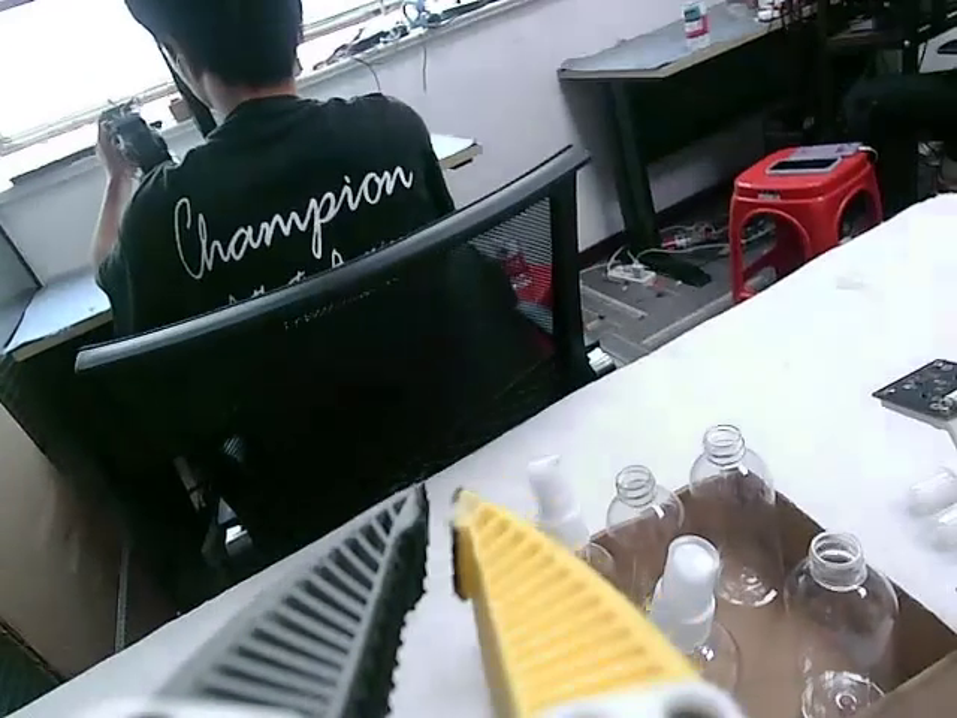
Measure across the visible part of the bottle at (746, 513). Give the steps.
True size ~ 3.9 cm
Endpoints: (701, 526), (774, 506)
Size in pixels = sqrt((774 - 701)**2 + (526 - 506)**2) = 76 px
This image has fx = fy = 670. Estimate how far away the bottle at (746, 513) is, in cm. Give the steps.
Depth = focal length * true size / size in pixels = 670 * 3.9 / 76 = 34.4 cm
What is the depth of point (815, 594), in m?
0.307
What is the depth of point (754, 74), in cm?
225.6
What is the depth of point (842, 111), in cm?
177.8
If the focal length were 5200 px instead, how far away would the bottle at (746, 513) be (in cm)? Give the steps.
Depth = focal length * true size / size in pixels = 5200 * 3.9 / 76 = 266.8 cm
